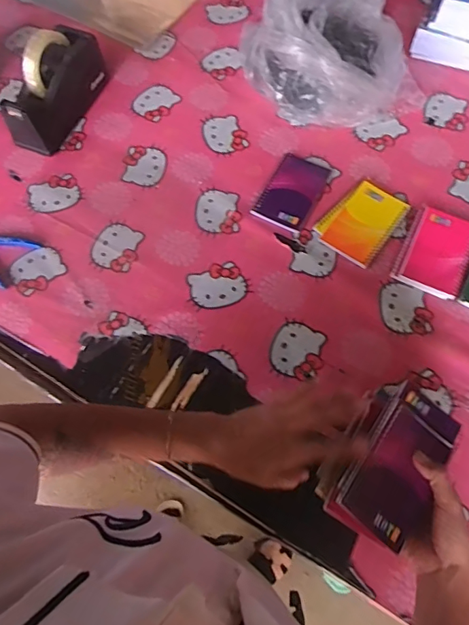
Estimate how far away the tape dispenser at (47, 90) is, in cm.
78.3
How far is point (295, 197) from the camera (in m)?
0.755
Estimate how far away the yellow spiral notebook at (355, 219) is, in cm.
72.0
